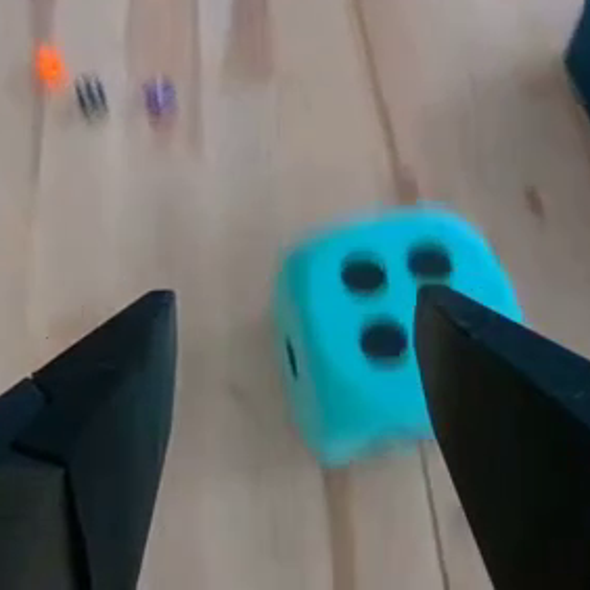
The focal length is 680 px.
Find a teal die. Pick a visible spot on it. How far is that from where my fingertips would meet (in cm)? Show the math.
Where the fingertips would meet: at (312, 325), depth ≈ 10.9 cm
Teal die: at (358, 268), depth ≈ 25.0 cm
Ahead = object depth − fingertip depth = 25.0 − 10.9 = 14.1 cm
Right of the fingertips ≈ 3.1 cm
Down from the fingertips ≈ 0.3 cm
Distance = √(ahead² + right² + down²) = √(14.1² + 3.1² + 0.3²) = 14.4 cm
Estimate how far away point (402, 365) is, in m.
0.233
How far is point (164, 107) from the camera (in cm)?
37.6
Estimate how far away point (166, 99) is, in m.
0.377
